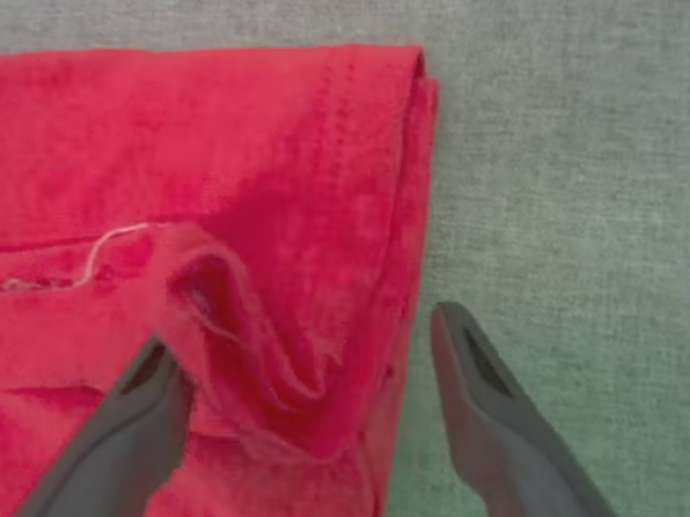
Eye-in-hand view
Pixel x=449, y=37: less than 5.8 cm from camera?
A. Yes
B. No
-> B
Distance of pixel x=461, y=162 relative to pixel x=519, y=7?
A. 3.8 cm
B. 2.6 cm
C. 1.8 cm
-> A
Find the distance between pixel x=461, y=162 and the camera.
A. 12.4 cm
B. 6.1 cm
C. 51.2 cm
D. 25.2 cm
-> A
